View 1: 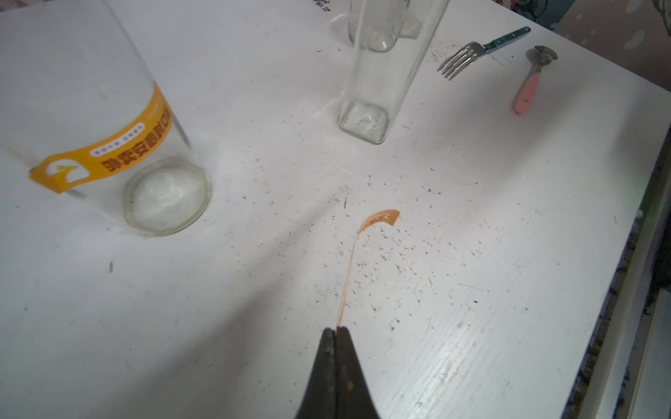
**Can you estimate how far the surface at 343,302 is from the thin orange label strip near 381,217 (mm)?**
78

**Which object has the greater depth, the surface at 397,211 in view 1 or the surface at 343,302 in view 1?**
surface at 397,211 in view 1

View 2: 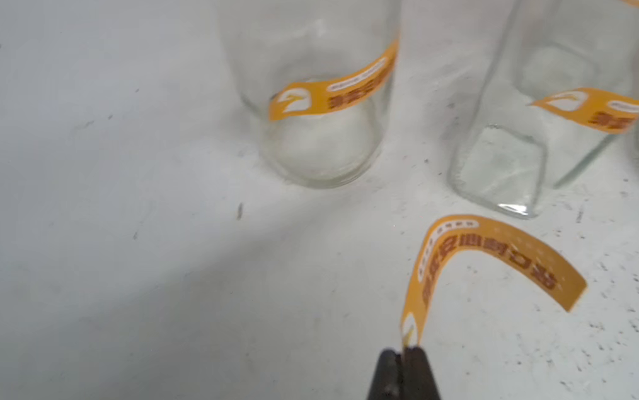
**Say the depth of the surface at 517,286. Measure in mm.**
214

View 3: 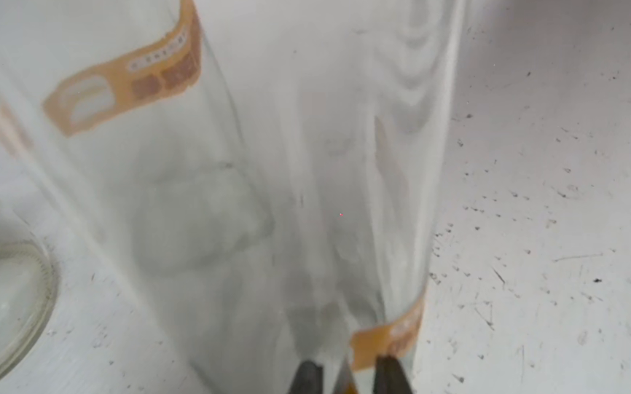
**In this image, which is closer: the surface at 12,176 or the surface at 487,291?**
surface at 487,291

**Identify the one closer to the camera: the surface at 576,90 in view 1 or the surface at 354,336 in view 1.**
surface at 354,336 in view 1

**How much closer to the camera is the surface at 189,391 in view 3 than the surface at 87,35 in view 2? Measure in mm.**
84

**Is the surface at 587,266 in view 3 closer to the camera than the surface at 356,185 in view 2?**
yes

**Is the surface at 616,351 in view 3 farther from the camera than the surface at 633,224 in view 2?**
no

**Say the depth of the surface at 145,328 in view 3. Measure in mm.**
230

